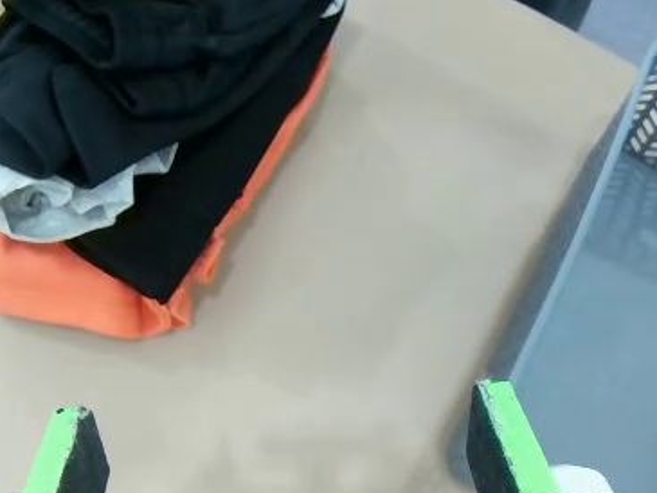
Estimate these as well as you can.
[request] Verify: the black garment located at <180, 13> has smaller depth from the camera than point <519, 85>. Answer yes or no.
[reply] yes
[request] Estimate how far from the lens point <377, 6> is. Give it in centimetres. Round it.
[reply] ~52 cm
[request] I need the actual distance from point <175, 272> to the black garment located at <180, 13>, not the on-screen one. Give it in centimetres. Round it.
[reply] ~14 cm
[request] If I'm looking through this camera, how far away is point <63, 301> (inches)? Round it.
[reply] ~15 in
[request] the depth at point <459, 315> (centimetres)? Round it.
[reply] ~43 cm
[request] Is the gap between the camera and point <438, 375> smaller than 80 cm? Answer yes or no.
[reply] yes
